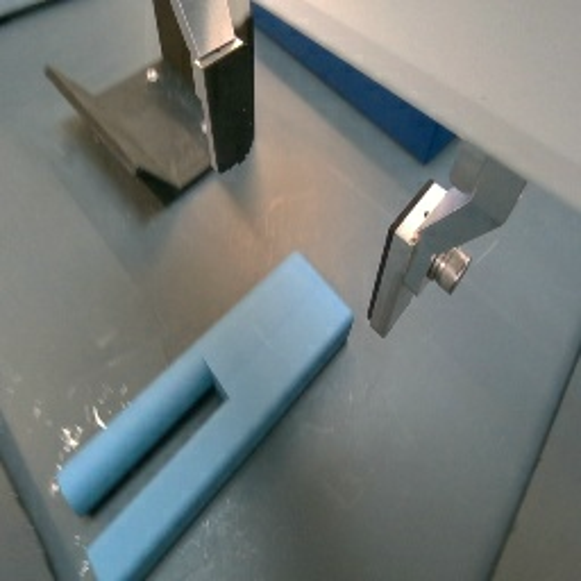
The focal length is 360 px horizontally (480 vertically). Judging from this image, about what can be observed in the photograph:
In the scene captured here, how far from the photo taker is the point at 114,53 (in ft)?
1.129

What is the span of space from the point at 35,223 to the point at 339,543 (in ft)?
0.814

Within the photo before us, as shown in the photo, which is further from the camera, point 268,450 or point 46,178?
point 46,178

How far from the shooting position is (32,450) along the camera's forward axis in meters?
0.179

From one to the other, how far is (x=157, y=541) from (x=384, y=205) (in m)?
0.217

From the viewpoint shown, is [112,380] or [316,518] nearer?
[316,518]

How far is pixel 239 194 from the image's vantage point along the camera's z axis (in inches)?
10.46

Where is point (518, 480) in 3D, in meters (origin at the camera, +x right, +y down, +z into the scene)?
(0.122, 0.074, 0.183)

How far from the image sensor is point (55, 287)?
222mm

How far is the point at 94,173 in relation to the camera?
10.58 inches

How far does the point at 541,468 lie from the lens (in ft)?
0.581

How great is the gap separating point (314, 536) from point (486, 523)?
0.281 feet

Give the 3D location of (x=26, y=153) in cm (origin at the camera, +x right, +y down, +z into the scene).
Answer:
(-20.3, -8.1, 27.6)

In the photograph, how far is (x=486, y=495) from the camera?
0.585ft

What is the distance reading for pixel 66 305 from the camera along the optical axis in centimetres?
21.7

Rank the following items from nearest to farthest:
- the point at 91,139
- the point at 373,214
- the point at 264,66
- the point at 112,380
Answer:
the point at 112,380 → the point at 373,214 → the point at 91,139 → the point at 264,66

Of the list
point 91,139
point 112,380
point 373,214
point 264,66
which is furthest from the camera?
point 264,66

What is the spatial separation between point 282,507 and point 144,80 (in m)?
0.287

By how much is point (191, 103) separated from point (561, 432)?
0.307m

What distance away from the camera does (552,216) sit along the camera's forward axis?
0.271 metres

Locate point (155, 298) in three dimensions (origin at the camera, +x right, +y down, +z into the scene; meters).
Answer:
(-0.081, 0.004, 0.222)

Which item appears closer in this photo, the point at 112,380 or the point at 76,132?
the point at 112,380

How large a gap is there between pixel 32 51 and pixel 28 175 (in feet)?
0.465
